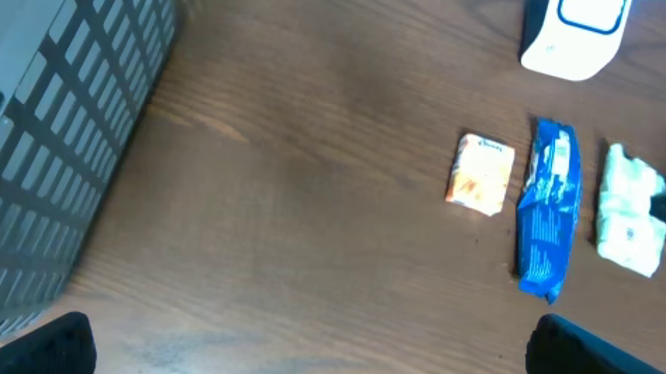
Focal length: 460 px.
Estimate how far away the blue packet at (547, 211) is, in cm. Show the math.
Real size: about 18.3 cm
Edge pixels: (530, 292), (567, 126)
Apparent size = sqrt((567 - 530)^2 + (292 - 126)^2) = 170 px
Depth = focal length * real size / apparent size = 460 * 18.3 / 170 = 49.5 cm
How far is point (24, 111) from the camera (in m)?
0.230
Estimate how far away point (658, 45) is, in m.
0.570
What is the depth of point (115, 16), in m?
0.298
